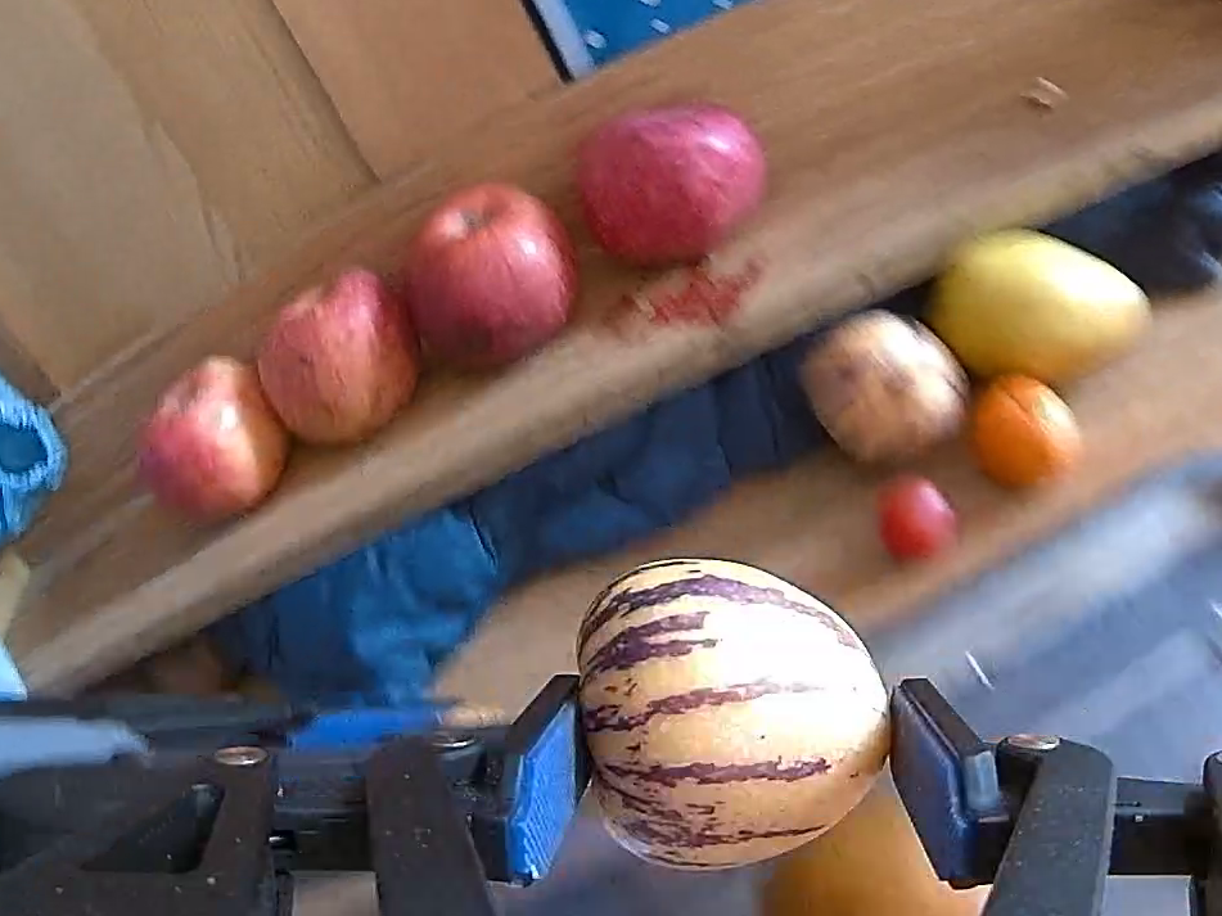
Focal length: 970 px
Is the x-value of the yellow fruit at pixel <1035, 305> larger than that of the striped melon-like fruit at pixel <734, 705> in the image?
yes

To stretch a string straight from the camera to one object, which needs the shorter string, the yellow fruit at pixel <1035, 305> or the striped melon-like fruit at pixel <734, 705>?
the striped melon-like fruit

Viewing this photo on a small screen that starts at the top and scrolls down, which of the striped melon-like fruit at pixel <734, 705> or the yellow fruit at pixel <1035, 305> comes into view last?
the striped melon-like fruit

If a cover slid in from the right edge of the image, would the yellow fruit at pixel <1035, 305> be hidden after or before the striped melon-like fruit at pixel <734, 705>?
before

